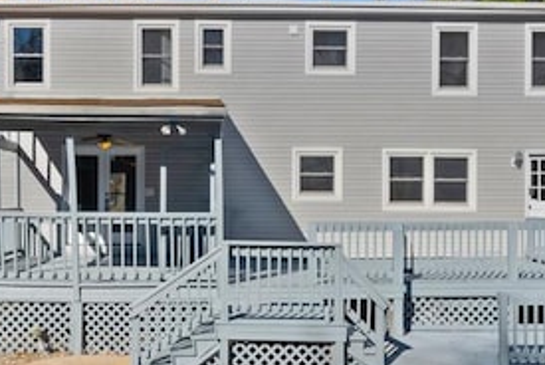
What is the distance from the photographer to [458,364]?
8.14 metres

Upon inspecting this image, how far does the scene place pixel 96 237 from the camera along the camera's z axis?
33.5ft

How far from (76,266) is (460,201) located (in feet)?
25.5

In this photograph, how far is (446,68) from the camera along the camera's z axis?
558 inches

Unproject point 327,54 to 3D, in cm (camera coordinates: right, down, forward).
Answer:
(106, -249, 1398)

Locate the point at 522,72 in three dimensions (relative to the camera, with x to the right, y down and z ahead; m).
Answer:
(4.85, -2.13, 14.21)

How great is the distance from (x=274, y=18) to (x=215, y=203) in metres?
4.70

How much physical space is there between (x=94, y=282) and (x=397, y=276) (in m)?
4.39

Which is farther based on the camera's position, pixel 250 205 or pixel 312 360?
pixel 250 205

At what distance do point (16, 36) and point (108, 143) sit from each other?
344 centimetres

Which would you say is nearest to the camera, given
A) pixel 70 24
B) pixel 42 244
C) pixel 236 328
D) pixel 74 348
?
pixel 236 328

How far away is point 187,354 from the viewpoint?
26.0 ft

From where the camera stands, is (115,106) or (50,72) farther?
(50,72)

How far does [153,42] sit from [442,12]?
5639 millimetres

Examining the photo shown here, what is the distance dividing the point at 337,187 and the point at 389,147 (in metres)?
1.27

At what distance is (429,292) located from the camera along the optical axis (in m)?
10.8

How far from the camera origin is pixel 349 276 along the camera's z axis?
803cm

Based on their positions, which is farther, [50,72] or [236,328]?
[50,72]

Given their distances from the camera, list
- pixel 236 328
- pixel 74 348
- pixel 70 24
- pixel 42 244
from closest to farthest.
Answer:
1. pixel 236 328
2. pixel 74 348
3. pixel 42 244
4. pixel 70 24

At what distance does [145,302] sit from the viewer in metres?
7.66

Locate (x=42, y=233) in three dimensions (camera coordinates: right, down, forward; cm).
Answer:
(-403, 89, 1199)

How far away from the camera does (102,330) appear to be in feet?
32.6

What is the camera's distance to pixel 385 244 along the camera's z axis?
12.8 meters
